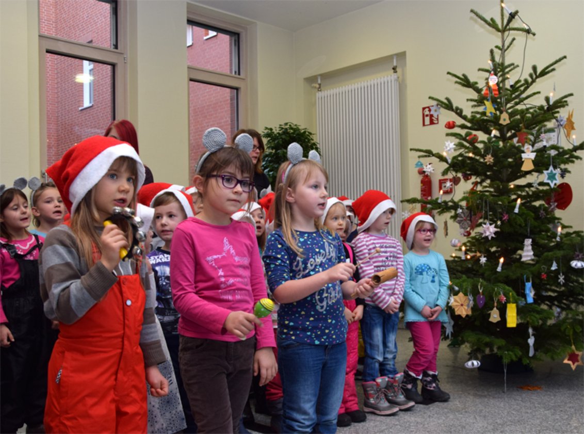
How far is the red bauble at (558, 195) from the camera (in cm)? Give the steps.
Edges: (567, 183), (548, 206)
True size ≈ 22.3 cm
Size in pixels = √((567 − 548)² + (206 − 183)²) = 30 px
Focal length ≈ 570 px
Distance from the camera = focal length × true size / size in pixels = 570 × 22.3 / 30 = 423.7 cm
